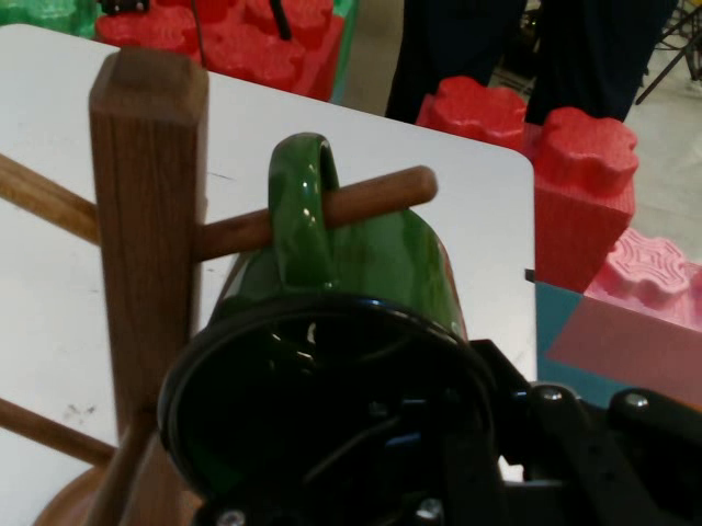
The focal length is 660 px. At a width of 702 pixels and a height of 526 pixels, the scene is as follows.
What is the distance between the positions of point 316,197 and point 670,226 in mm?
1647

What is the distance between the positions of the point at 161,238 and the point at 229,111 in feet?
1.754

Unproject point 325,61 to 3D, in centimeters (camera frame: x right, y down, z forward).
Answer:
(-3.7, -28.0, 92.3)

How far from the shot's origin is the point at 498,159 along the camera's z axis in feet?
2.230

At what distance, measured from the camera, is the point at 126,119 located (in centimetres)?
13.0

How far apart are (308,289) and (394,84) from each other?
2.782 ft

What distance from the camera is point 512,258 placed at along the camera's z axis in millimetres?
582

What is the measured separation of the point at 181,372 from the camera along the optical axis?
14.9 centimetres

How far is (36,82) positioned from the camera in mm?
641

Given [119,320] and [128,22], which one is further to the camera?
[128,22]

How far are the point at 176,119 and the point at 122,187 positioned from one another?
22 millimetres

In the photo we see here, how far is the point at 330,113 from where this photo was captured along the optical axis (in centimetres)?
68.7

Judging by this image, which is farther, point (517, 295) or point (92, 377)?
point (517, 295)

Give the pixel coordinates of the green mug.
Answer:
(361,264)

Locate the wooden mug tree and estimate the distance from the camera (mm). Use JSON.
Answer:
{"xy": [148, 220], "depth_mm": 149}

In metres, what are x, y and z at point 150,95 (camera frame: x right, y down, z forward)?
(-0.039, -0.033, 0.130)

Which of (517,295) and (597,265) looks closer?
(517,295)

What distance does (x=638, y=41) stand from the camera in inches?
33.60

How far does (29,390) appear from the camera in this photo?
0.427 meters
